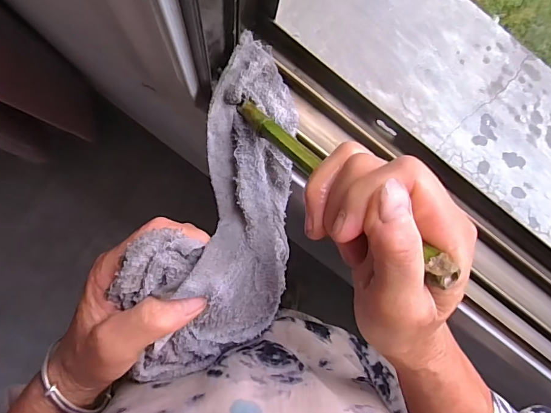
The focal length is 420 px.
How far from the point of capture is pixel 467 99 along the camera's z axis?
0.34 m

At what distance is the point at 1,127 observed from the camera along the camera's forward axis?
0.92 m

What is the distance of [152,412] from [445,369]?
0.16 m

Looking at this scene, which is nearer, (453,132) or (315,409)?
(315,409)

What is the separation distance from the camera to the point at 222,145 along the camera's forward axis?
0.29 m

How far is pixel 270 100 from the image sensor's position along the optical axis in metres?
0.29

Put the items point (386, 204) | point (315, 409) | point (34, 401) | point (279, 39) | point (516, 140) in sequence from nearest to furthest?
point (386, 204) → point (315, 409) → point (34, 401) → point (279, 39) → point (516, 140)

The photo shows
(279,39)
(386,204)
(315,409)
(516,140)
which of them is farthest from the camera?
(516,140)

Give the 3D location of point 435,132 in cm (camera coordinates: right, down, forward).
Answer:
(12.7, -5.9, 32.9)

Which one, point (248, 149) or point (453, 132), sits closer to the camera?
point (248, 149)

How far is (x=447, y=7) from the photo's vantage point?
0.34 meters

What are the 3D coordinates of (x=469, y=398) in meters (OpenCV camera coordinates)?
(0.114, 0.112, 0.242)

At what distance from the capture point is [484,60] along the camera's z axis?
341mm

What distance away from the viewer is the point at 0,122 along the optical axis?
2.973 feet

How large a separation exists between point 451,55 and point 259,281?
0.24 meters

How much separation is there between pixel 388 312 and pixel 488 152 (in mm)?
216

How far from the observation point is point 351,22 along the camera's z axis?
12.86 inches

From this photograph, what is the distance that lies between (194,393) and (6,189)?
120.9 centimetres

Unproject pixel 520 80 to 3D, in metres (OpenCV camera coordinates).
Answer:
(0.204, -0.105, 0.344)

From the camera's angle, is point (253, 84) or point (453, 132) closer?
point (253, 84)

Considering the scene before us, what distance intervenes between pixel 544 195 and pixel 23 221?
1310 mm

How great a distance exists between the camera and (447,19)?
1.114 ft
